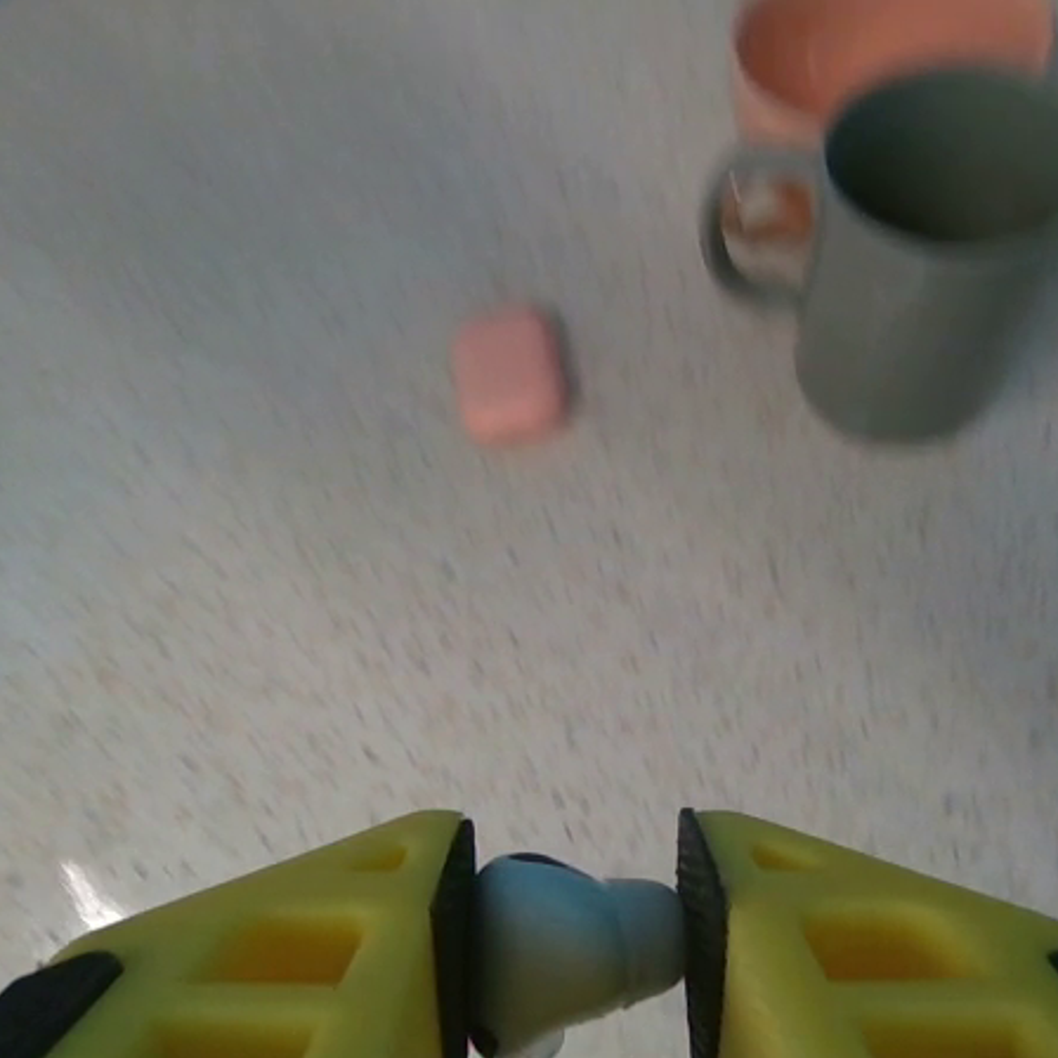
Question: which is nearer, the speckled table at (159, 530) or the white earbud
Answer: the white earbud

Question: How far are the white earbud at (565, 950) and the speckled table from each other?
Answer: 35.3cm

Question: Set the gripper width for the small pink block: how wide is it?
Answer: 4.8cm

Question: Roughly how far is the small pink block at (513, 374) from the orange cup at (891, 22) in the actual scene?
Answer: 21.5cm

